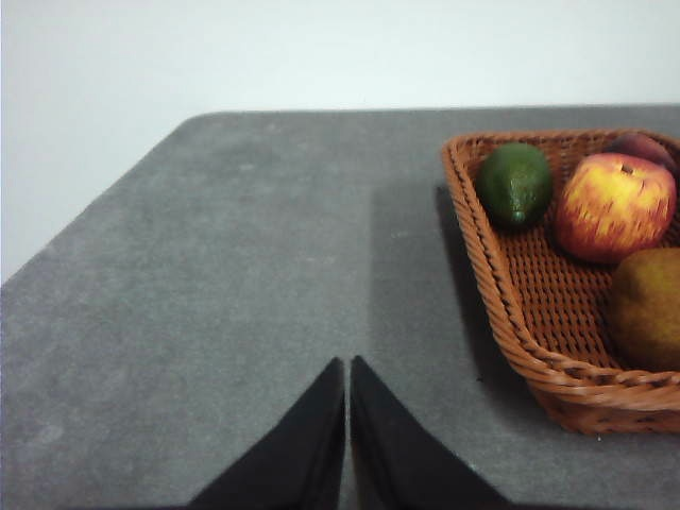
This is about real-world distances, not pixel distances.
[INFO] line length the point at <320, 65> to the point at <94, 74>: 32.2 cm
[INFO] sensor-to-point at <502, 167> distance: 36.4 cm
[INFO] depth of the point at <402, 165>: 53.1 cm
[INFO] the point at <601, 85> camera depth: 68.6 cm
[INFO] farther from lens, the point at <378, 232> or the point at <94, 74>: the point at <94, 74>
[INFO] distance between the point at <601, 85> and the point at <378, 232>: 48.6 cm
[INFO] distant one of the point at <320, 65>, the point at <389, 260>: the point at <320, 65>
